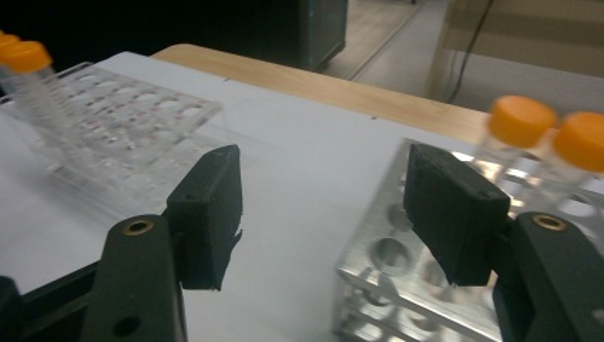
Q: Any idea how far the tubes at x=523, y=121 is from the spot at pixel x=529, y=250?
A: roughly 6.9cm
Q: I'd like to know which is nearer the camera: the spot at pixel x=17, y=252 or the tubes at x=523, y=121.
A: the tubes at x=523, y=121
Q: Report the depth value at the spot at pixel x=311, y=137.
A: roughly 31.3cm
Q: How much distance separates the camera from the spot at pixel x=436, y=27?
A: roughly 244.5cm
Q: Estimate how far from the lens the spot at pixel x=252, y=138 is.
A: roughly 31.3cm
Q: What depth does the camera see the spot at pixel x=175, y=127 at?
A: roughly 20.9cm
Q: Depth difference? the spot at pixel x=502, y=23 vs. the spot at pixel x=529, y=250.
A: roughly 108.3cm
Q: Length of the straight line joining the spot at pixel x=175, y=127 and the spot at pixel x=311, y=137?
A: roughly 14.1cm
